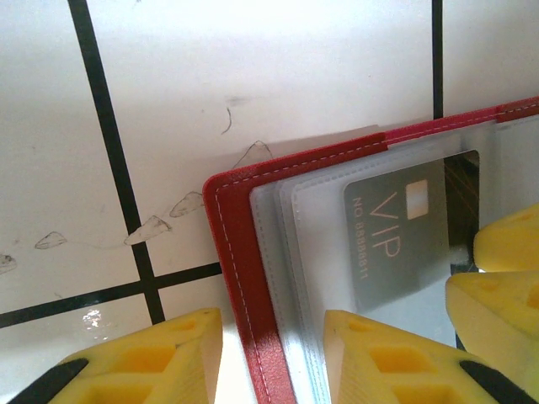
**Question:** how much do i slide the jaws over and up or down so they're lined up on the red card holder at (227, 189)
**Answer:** Left 0.012 m; up 0.036 m.

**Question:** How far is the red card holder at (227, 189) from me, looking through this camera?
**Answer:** 0.089 m.

